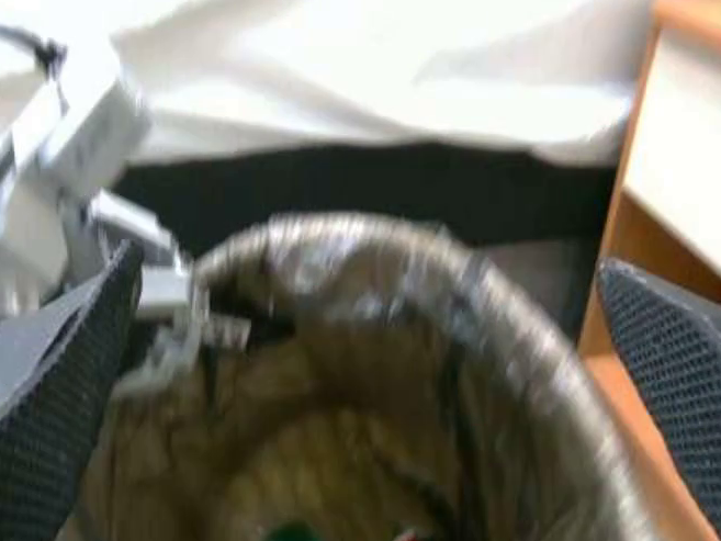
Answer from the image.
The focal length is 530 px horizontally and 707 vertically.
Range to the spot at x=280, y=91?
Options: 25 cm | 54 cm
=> 54 cm
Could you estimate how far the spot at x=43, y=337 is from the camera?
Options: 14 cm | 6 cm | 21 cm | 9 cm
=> 9 cm
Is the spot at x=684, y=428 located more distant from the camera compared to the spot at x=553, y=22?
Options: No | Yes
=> No
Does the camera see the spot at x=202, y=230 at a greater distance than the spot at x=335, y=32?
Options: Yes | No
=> Yes
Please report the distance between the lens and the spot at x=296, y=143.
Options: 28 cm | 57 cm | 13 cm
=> 57 cm
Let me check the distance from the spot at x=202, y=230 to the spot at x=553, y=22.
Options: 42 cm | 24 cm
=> 42 cm
